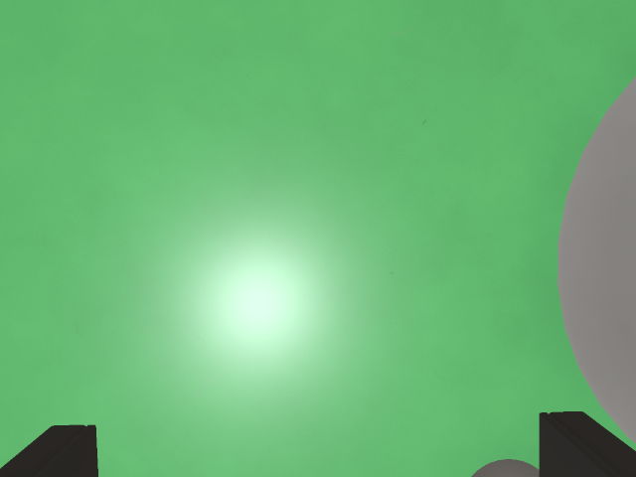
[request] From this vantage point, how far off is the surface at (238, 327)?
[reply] 26.8 cm
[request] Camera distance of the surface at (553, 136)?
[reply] 26.4 cm
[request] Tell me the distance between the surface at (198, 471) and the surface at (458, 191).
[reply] 19.3 cm
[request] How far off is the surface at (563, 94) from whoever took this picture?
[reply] 26.3 cm
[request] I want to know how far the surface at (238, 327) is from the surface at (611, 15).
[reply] 23.9 cm
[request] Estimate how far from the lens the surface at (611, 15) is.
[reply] 26.1 cm
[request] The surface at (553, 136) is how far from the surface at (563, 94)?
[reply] 2.1 cm
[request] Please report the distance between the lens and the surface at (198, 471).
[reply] 27.3 cm
